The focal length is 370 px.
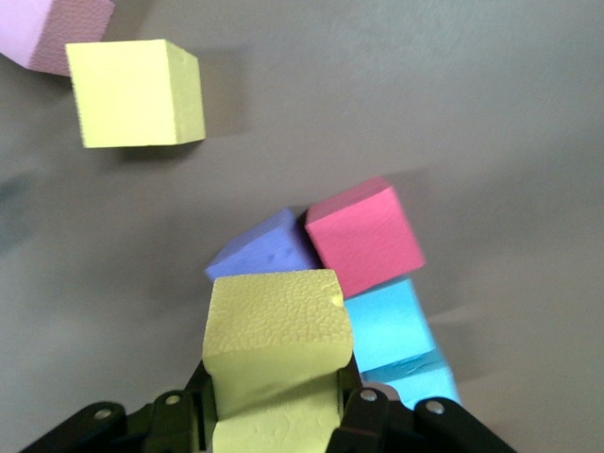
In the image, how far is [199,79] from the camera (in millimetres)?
271

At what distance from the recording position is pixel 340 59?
0.264 metres

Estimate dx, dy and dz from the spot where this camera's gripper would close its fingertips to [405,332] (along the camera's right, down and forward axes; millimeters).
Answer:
(81, 13, 89)

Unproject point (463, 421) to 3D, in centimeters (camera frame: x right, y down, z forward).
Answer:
(4.4, 5.3, 10.0)

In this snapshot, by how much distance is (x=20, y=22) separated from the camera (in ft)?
0.694

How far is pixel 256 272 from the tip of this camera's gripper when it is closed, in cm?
8.8

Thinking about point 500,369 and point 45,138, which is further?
point 500,369

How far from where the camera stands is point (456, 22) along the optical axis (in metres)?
0.255

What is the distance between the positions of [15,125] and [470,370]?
0.438 metres

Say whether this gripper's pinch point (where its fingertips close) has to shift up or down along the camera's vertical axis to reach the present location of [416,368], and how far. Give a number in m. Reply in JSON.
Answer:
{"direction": "down", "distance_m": 0.037}

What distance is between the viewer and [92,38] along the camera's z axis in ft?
0.850

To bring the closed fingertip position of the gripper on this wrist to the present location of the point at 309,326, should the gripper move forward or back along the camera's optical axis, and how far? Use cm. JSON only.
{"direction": "back", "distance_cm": 3.0}

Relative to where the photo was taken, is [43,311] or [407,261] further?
[43,311]

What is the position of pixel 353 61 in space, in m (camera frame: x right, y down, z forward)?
(0.036, -0.121, 0.264)

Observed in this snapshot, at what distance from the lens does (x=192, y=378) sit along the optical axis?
5.09 inches

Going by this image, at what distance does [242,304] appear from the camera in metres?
0.150

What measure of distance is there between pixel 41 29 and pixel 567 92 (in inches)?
13.87

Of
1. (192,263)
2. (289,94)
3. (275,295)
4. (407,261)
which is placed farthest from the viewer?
(192,263)

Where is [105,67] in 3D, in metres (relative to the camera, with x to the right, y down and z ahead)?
(-0.116, -0.094, 0.211)

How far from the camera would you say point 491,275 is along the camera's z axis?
1.002 ft

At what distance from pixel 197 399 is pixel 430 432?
0.238ft

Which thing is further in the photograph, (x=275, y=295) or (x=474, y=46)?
(x=474, y=46)

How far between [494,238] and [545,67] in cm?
13.1

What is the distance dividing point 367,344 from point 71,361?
0.286 m

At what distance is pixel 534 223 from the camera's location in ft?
0.957

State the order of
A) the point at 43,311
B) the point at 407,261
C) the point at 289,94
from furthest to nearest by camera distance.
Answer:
the point at 43,311 > the point at 289,94 > the point at 407,261

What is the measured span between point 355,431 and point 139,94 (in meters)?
0.210
